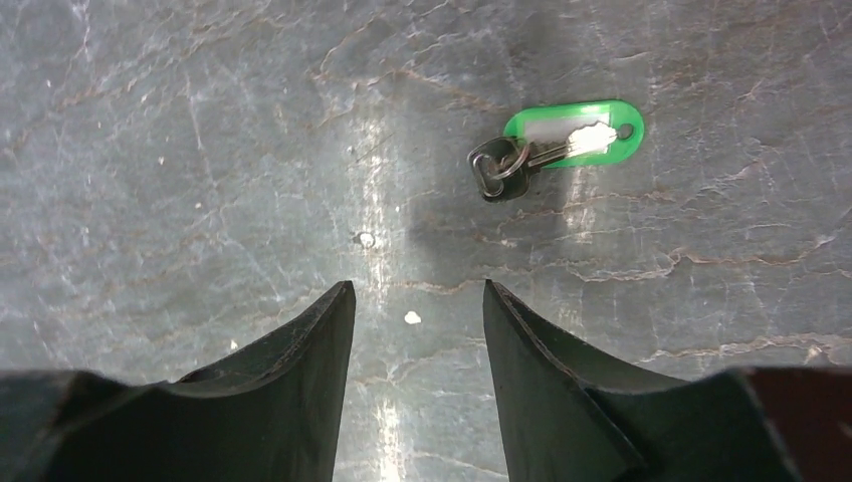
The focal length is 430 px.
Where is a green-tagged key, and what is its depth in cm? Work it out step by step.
Position in the image: (575, 135)
Opposite edges: (473, 169), (639, 113)
Size in the image = sqrt((639 - 473)^2 + (169 - 113)^2) = 175 px
True size: about 6.1 cm
Distance = focal length * true size / size in the image = 430 * 6.1 / 175 = 15.0 cm
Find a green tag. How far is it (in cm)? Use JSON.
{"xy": [540, 125], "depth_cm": 15.8}
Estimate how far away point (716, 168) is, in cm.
15.3
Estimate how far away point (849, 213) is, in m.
0.15
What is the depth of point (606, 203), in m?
0.16
